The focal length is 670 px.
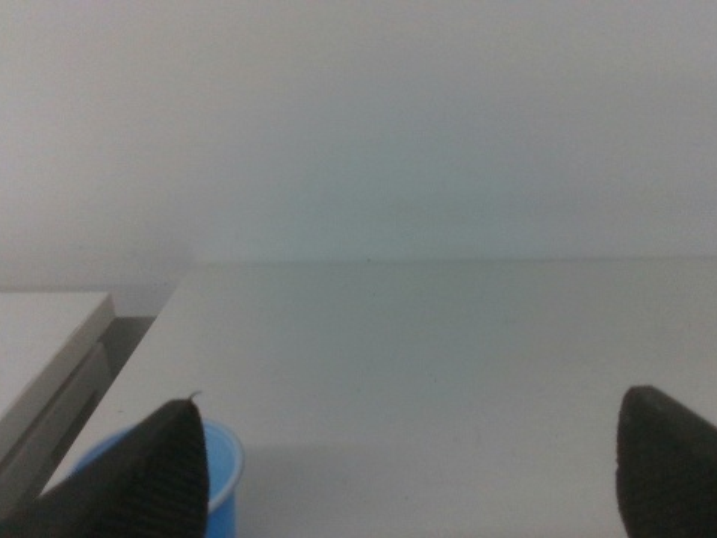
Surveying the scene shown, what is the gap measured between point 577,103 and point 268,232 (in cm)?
30.9

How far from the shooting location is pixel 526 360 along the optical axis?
488mm

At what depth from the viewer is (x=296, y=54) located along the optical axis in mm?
583

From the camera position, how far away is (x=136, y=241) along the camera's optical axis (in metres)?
0.68

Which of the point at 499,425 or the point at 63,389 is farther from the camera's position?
the point at 63,389

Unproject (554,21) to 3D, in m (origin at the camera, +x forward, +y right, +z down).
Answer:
(0.554, 0.163, -0.205)

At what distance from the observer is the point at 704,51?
0.55 metres

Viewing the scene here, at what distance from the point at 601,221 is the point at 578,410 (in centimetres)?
25.3

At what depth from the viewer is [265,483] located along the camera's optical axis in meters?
0.39

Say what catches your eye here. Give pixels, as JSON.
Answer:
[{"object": "cup", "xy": [218, 477]}]

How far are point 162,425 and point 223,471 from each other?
0.23m

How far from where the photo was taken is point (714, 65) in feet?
1.83

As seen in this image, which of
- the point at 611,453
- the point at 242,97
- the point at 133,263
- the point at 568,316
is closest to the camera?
the point at 611,453

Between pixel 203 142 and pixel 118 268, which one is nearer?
pixel 203 142

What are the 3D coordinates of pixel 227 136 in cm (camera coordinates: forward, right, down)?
(62.1, -11.8, -12.0)

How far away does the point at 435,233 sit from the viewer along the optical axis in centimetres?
64.7

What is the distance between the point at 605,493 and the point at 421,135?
350 mm

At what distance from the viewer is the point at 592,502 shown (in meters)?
0.36
